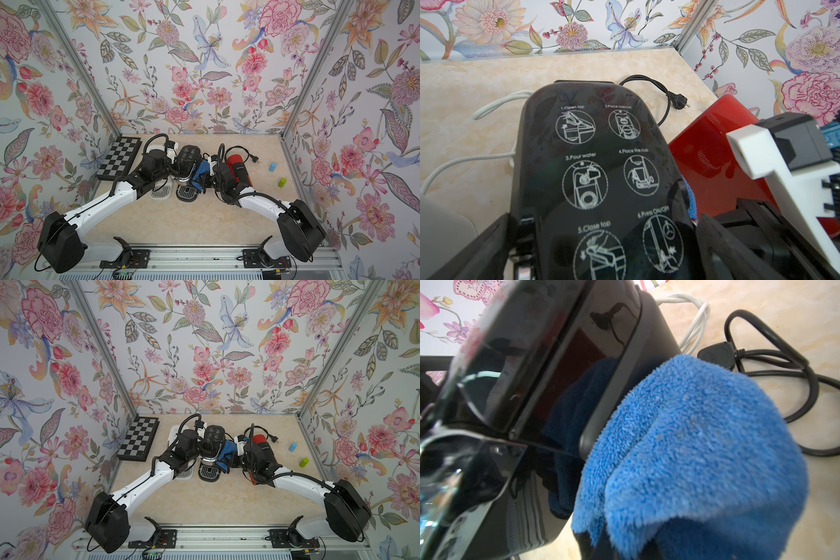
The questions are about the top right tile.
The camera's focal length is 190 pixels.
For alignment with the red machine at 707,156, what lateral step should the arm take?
The lateral move that lines the hand up with the red machine at 707,156 is 14.6 cm right.
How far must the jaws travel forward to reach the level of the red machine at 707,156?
The approach-axis offset between the TCP and the red machine at 707,156 is 15.4 cm.
